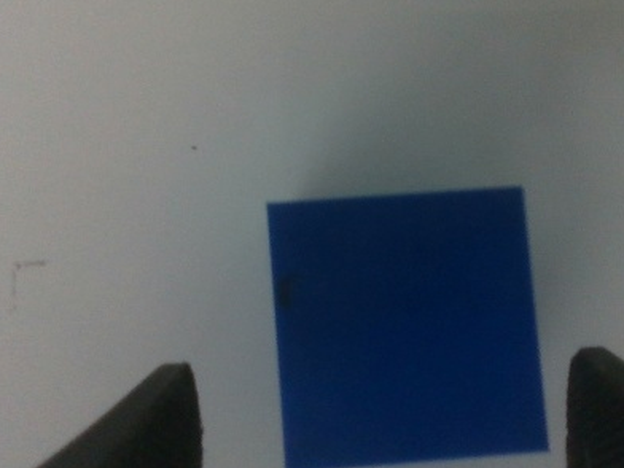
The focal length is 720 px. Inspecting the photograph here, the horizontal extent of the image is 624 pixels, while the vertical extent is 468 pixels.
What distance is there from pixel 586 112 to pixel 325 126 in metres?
0.069

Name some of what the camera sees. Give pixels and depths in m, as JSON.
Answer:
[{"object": "blue cube", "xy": [409, 328], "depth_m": 0.150}]

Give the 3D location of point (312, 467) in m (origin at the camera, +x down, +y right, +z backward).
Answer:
(0.050, 0.000, -0.157)

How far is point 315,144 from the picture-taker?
187 millimetres

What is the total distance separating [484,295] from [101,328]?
0.098m

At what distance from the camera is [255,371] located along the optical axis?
0.187 meters

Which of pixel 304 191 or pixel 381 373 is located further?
pixel 304 191

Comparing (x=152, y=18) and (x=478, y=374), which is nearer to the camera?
(x=478, y=374)

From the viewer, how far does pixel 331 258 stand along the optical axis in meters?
0.153

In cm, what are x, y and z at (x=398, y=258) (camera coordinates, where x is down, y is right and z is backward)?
(0.5, 1.8, -15.2)

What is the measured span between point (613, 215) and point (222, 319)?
0.346 ft

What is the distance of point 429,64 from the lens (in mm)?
187

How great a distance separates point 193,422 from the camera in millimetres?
113

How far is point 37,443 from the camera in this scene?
0.188 m

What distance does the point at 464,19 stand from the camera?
0.616ft

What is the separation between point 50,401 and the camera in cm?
18.9

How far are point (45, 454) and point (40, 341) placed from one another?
2.8cm
